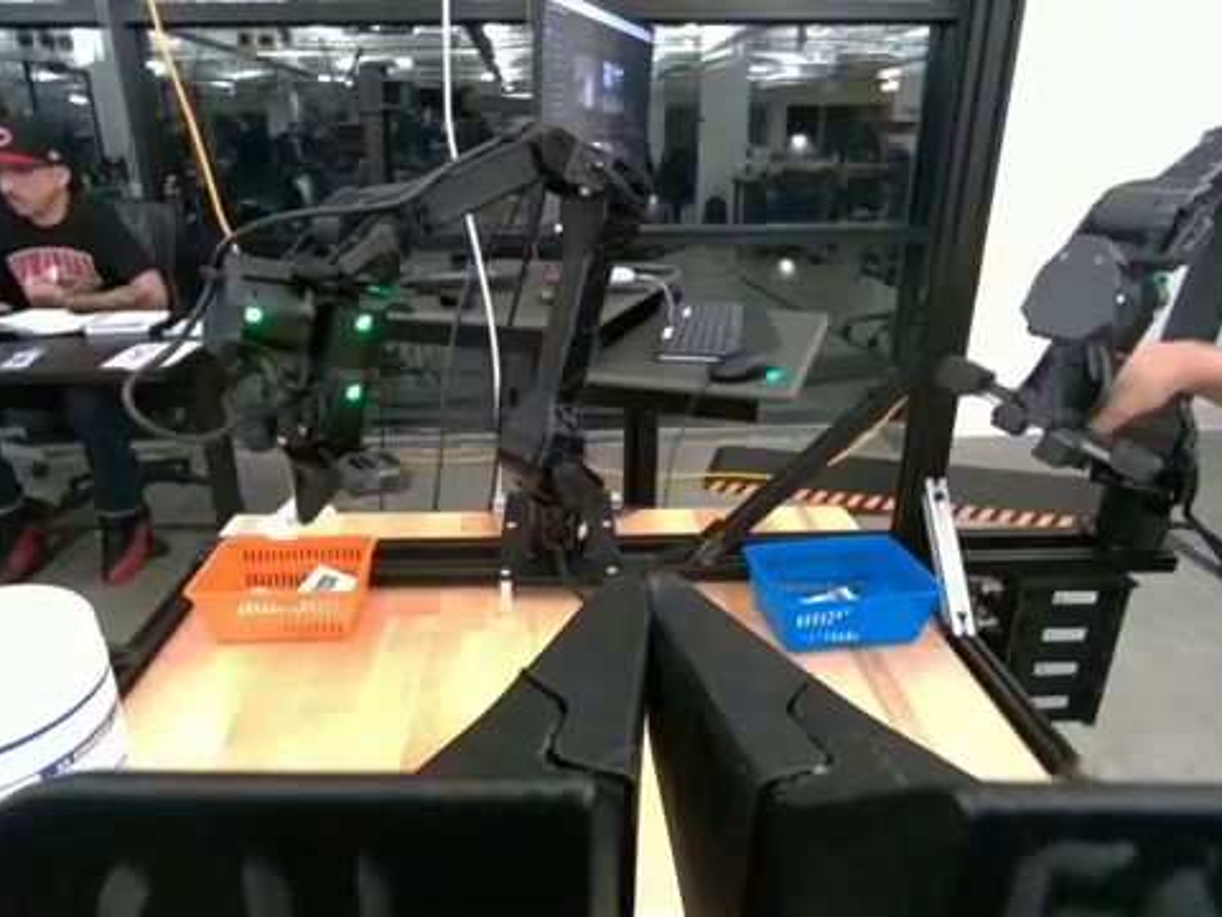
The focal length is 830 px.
**Question:** Hey, how wide's the orange basket?
**Answer:** about 15.9 cm

**Question:** Could you estimate how far the orange basket is from the camera?
**Answer:** about 73.1 cm

